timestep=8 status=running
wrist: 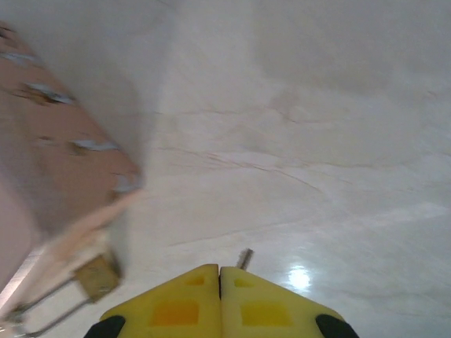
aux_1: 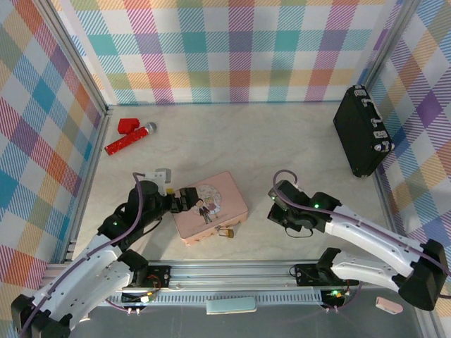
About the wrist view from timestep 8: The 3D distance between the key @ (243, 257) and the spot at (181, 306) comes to 5.5 inches.
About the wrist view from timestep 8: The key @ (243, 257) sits 8.1 inches from the camera.
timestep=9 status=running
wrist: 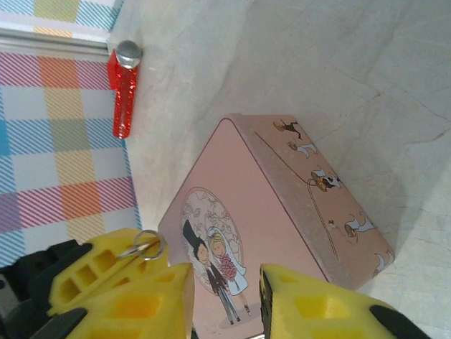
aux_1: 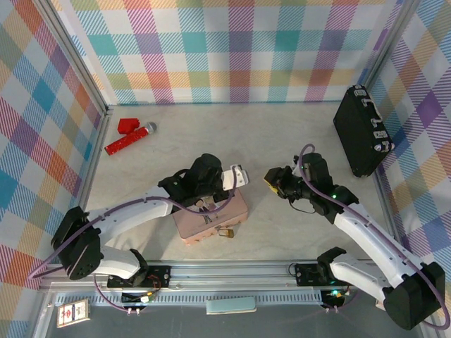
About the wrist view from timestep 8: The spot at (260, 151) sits 7.4 inches from the camera.
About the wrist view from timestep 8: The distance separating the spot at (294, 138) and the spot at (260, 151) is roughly 0.8 inches.
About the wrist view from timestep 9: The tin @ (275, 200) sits 8.5 inches from the camera.
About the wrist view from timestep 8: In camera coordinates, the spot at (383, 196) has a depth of 6.8 inches.
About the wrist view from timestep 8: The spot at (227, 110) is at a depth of 7.4 inches.
